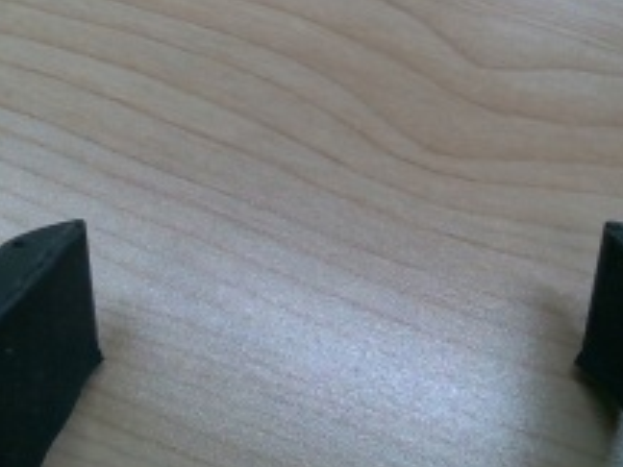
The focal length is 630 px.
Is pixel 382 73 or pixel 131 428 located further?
pixel 382 73

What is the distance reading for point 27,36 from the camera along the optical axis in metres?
0.128

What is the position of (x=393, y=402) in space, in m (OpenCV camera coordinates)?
(0.013, 0.026, 0.098)

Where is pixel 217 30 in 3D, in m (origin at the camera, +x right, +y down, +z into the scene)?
(-0.020, -0.043, 0.130)

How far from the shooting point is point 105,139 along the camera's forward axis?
0.384 feet

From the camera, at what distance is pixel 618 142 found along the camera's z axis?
0.121m

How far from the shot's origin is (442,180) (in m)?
0.117

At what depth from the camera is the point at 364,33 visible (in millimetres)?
131

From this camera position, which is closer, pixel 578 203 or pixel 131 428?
pixel 131 428

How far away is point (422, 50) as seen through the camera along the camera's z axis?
0.130 meters

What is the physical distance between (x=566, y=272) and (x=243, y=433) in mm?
61

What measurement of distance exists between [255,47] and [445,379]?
7.5 cm

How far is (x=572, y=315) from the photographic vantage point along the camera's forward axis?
107 millimetres

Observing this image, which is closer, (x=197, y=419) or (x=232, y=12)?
(x=197, y=419)

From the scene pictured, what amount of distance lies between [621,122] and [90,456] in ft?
0.367

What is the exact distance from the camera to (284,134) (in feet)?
0.390

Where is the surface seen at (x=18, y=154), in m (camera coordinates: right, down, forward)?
(-0.056, -0.015, 0.116)

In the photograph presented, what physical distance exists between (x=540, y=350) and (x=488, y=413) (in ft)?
0.048

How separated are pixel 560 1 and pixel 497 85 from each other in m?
0.028

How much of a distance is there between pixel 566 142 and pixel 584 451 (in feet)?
0.184

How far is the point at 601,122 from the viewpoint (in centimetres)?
12.3
